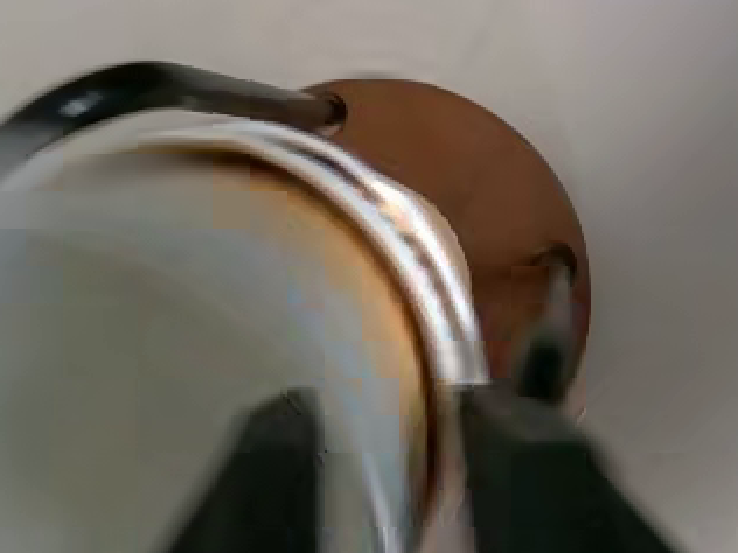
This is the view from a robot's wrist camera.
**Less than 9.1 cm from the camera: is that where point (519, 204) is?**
no

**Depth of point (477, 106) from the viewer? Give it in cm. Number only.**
21.9

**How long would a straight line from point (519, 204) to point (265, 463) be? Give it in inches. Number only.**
5.8

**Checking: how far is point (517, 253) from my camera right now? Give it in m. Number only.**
0.212

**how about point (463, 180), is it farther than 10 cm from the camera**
yes

